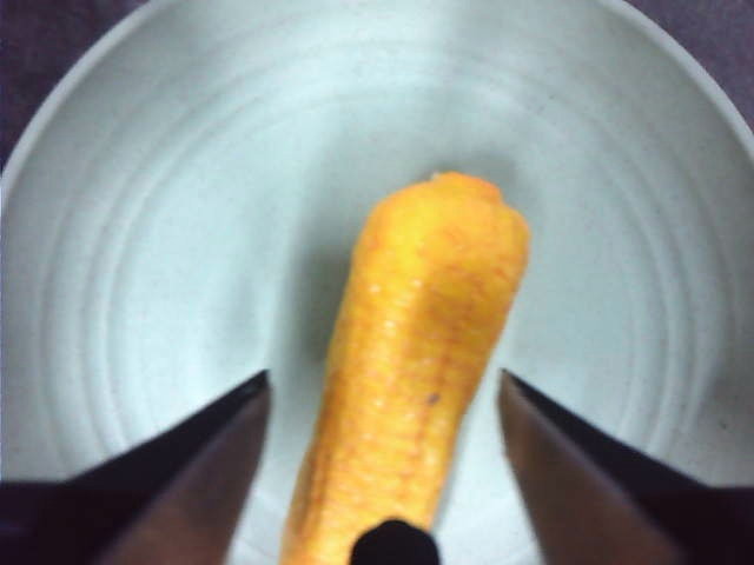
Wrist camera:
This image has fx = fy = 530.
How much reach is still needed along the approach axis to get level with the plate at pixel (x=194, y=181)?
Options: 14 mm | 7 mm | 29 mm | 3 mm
29 mm
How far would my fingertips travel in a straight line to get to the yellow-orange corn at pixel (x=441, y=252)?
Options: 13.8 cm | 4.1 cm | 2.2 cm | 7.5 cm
4.1 cm
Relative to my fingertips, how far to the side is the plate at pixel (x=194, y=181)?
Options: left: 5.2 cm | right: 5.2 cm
left: 5.2 cm
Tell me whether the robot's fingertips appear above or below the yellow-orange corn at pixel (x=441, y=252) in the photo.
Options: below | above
below
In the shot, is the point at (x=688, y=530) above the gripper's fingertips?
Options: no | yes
no
